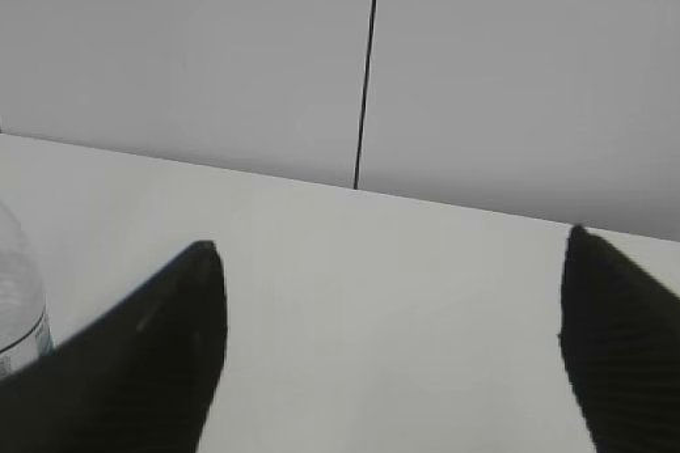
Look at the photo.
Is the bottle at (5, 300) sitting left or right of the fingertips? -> It's left for the bottle at (5, 300).
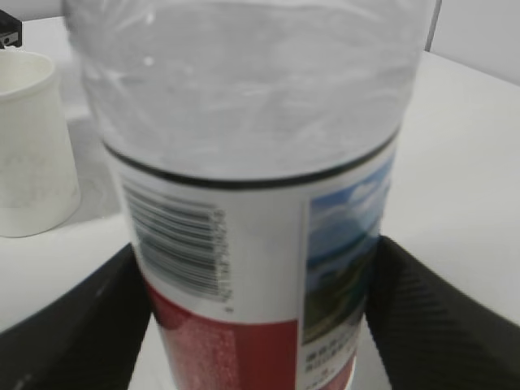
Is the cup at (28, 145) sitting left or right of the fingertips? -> It's left for the cup at (28, 145).
